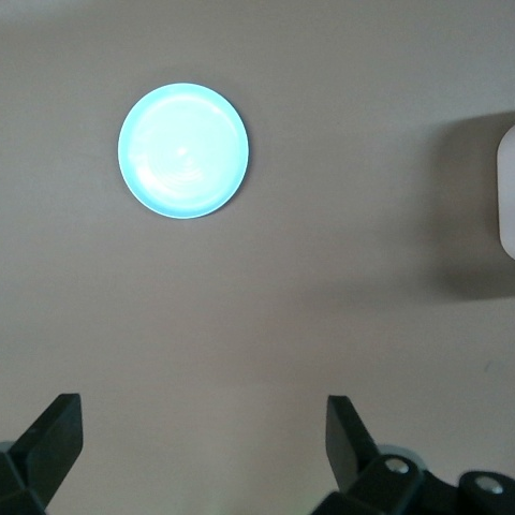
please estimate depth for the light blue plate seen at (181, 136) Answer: It's about 0.590 m away.
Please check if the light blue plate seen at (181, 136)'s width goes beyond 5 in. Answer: Yes
